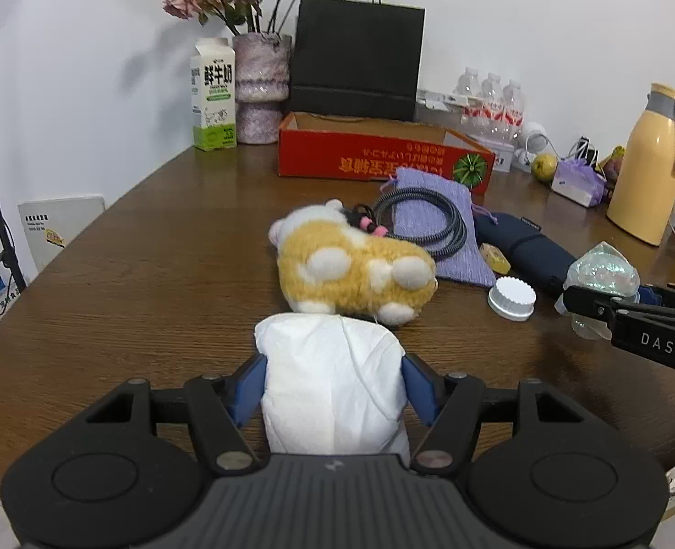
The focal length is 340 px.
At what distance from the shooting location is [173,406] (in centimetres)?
8.8

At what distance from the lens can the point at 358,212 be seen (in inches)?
11.62

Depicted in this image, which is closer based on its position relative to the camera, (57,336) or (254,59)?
(57,336)

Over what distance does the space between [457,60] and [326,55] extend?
1.097ft

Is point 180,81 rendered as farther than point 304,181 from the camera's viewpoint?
Yes

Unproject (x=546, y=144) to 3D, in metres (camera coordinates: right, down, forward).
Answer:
(0.539, -0.336, 0.714)

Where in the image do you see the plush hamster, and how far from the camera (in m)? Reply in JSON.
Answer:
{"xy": [353, 275], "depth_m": 0.196}

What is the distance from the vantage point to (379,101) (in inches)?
24.75

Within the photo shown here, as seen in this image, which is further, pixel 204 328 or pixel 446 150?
pixel 446 150

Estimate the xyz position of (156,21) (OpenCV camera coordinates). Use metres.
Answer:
(-0.438, -0.618, 0.573)

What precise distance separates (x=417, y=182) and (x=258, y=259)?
18.1 cm

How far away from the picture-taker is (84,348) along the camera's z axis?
0.588ft

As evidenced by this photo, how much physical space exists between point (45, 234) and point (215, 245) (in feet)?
3.39

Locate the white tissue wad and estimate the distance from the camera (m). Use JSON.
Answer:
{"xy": [331, 383], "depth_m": 0.133}

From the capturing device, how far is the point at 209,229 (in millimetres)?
330

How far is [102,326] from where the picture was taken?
199 millimetres

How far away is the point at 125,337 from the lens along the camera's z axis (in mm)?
194

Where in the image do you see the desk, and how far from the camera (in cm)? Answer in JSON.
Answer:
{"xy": [153, 269], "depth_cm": 26.3}

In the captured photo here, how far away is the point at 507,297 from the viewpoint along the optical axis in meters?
0.24

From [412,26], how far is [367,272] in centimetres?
61.3
